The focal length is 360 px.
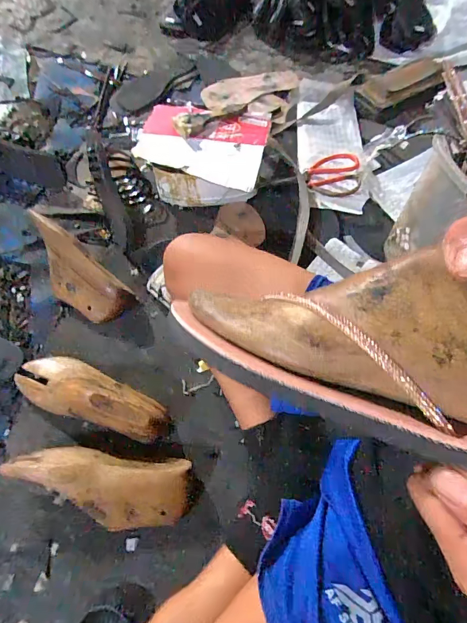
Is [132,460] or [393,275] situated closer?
[393,275]

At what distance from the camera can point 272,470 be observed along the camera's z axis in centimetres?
43.7

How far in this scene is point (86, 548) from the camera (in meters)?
0.461

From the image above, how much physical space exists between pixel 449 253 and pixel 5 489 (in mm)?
576

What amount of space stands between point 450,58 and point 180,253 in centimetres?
91.4

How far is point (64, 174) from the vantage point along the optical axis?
698 millimetres

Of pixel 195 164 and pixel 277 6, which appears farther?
pixel 277 6

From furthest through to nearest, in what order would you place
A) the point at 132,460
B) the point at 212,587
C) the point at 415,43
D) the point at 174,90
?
the point at 415,43, the point at 174,90, the point at 132,460, the point at 212,587

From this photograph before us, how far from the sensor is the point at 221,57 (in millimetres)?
896

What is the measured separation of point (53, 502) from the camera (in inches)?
18.88

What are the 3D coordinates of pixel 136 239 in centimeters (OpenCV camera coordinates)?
(-17.6, -13.1, 66.3)

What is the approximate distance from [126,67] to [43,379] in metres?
0.731

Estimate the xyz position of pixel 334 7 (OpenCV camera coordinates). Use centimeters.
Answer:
(25.3, -76.3, 91.5)

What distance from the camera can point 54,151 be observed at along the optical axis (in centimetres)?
71.8

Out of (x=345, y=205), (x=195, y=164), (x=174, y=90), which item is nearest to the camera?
(x=195, y=164)

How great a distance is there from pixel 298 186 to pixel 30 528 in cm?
68.8

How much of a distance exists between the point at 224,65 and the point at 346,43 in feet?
1.251

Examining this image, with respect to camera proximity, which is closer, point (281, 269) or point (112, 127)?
point (281, 269)

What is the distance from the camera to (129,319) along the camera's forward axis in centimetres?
58.3

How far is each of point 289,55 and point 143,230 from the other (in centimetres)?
72.4

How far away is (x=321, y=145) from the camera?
0.754 m

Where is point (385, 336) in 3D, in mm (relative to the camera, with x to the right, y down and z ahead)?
(79, 13, 189)

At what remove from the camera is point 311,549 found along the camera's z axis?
13.92 inches
